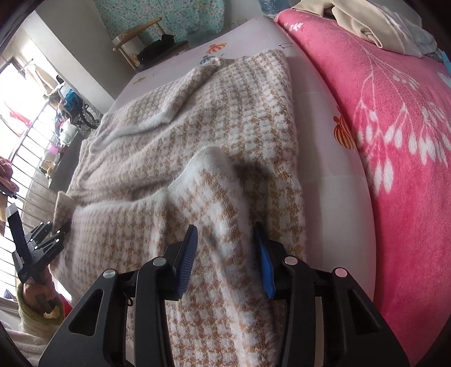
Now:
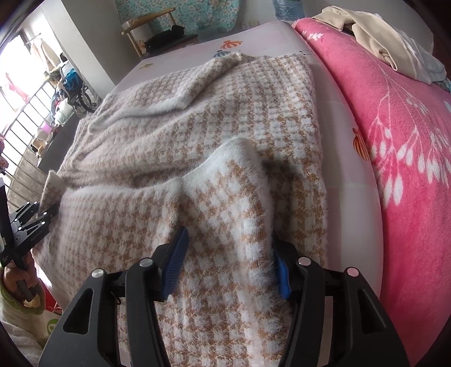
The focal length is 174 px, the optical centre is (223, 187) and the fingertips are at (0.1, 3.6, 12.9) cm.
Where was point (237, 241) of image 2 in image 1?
[217, 242]
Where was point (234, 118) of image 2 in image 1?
[211, 126]
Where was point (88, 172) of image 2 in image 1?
[93, 190]
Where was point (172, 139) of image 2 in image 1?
[157, 154]
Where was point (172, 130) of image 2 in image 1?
[157, 145]
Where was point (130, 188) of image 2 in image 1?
[128, 201]
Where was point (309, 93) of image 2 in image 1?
[283, 88]
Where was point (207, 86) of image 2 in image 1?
[189, 97]
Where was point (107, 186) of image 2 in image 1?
[110, 201]
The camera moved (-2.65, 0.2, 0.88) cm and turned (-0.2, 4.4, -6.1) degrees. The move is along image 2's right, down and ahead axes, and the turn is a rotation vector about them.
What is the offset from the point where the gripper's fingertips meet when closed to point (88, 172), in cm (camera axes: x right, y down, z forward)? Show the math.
In image 1: (93, 190)
Lens distortion: noticeable, but triangulation still works here
With the camera's turn undone = (93, 190) rotated by (0.2, -4.4, 6.1) degrees = (71, 174)
Disparity in x = 71 - 88 = -17 px
Pixels from centre = 71 - 223 = -152 px
Depth = (focal length · move right - pixels from centre · move ahead) / disparity = (174 · (-2.65) - (-152) · 0.88) / (-17) = (-461.1 - (-133.76)) / (-17) = -327.34 / (-17) = 19.3 cm
Right of the camera ≈ -19.4 cm
Down from the camera ≈ -2.1 cm
Offset = (right, down, depth) - fingertips = (-19.4, -2.1, 19.3) - (0.1, 3.6, 12.9) = (-19.5, -5.7, 6.4) cm
Between the fingers? no
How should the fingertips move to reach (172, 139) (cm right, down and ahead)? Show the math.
In image 1: (157, 154)
Lens distortion: small
With the camera's turn undone = (157, 154) rotated by (0.2, -4.4, 6.1) degrees = (145, 145)
Disparity in x = 145 - 172 = -27 px
Pixels from centre = 145 - 223 = -78 px
Depth = (focal length · move right - pixels from centre · move ahead) / disparity = (174 · (-2.65) - (-78) · 0.88) / (-27) = (-461.1 - (-68.64)) / (-27) = -392.46 / (-27) = 14.5 cm
Right of the camera ≈ -4.5 cm
Down from the camera ≈ -4.2 cm
Offset = (right, down, depth) - fingertips = (-4.5, -4.2, 14.5) - (0.1, 3.6, 12.9) = (-4.6, -7.8, 1.6) cm
Between the fingers? no
